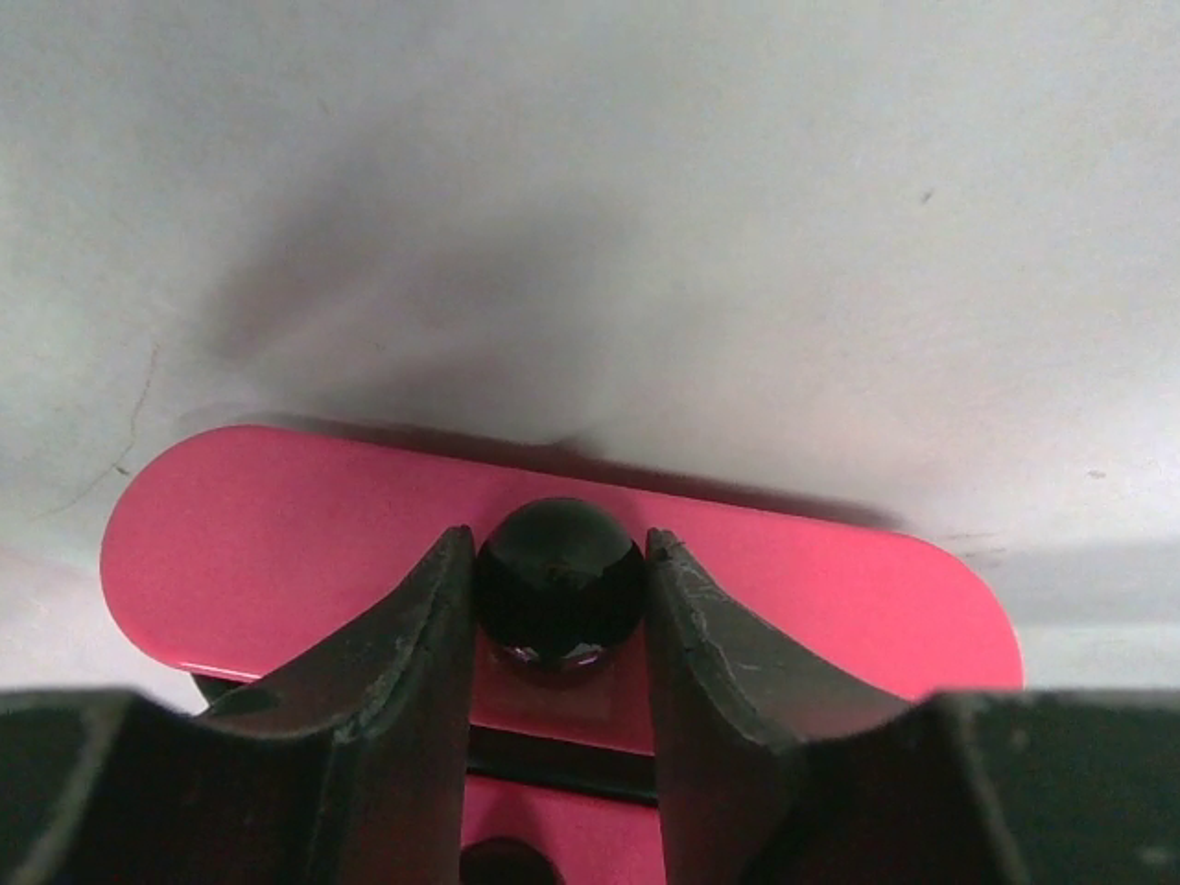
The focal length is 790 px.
> I want to know how far the dark round at (x=559, y=563) is from the camera. [centimeters]
~13.2 centimetres
> Width across the dark round at (x=559, y=563), please. [centimeters]
~3.0 centimetres
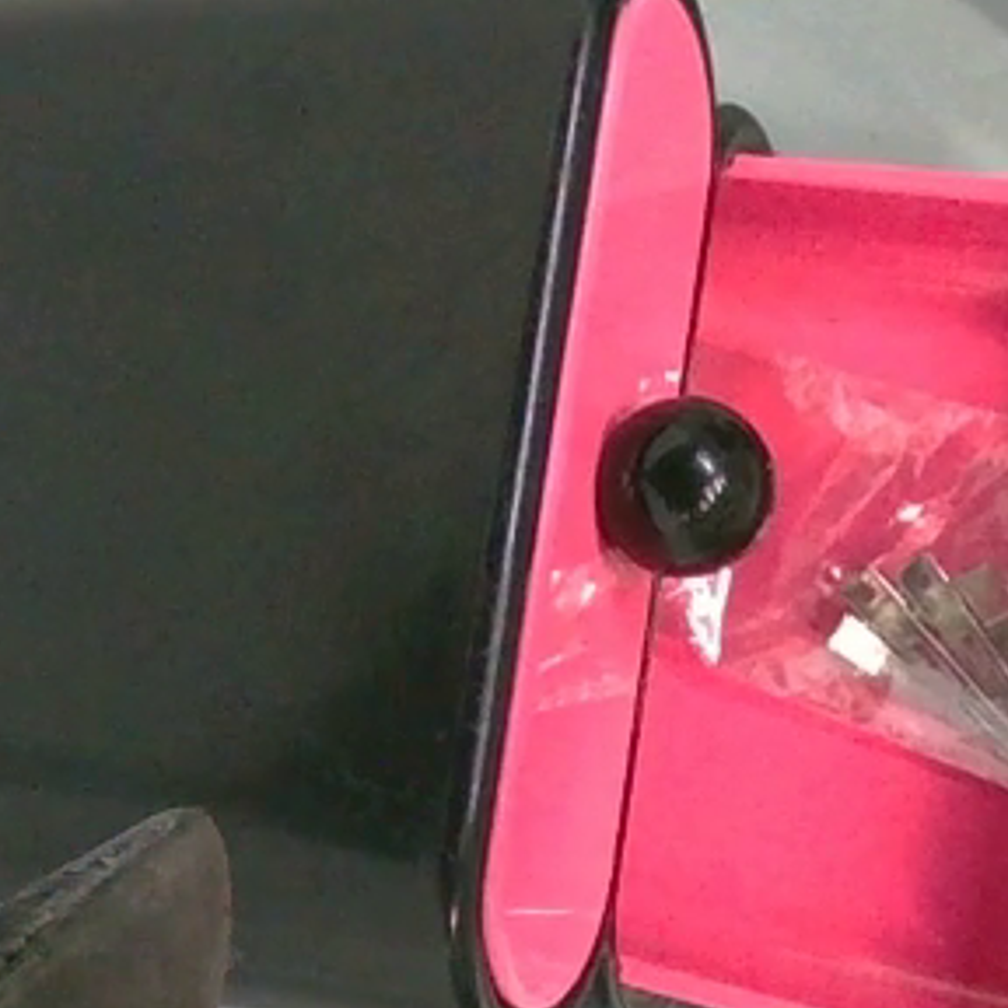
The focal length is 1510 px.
> I want to know how far the round black knob at (x=684, y=481) is from the camera. [centimeters]
~24.9 centimetres
> Width across the round black knob at (x=684, y=481), please. [centimeters]
~2.9 centimetres
